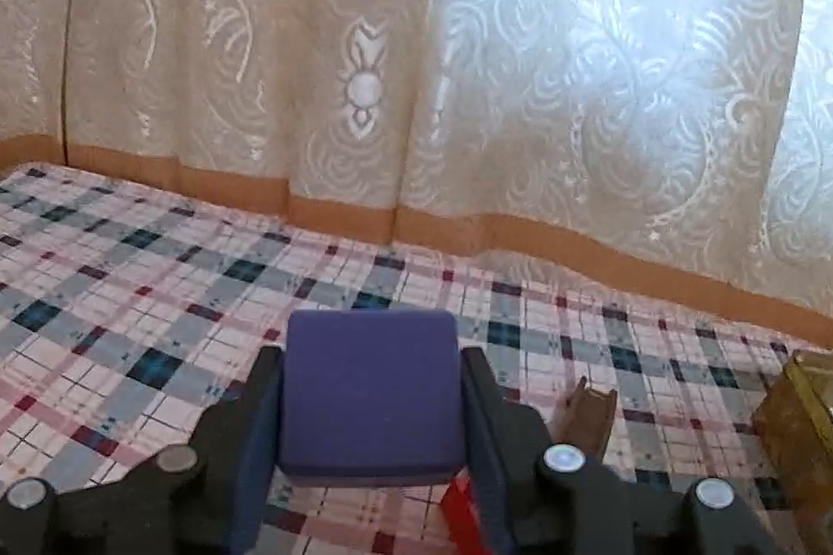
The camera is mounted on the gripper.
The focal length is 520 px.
(1) quick check: the plaid cloth or the purple block closer to cam?
Solution: The purple block.
(2) Any idea how wide the purple block is in cm?
Solution: ~3.7 centimetres.
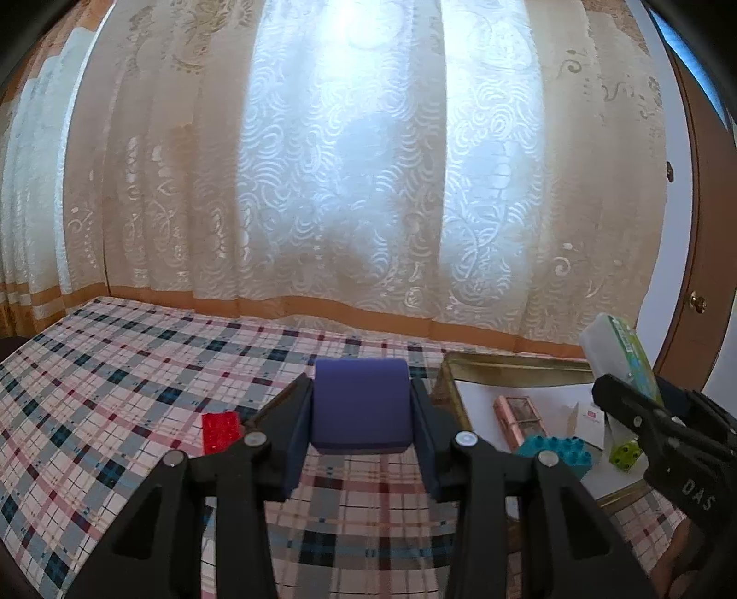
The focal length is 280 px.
(3) quick check: the plaid cloth or the purple block closer to cam?
Solution: The purple block.
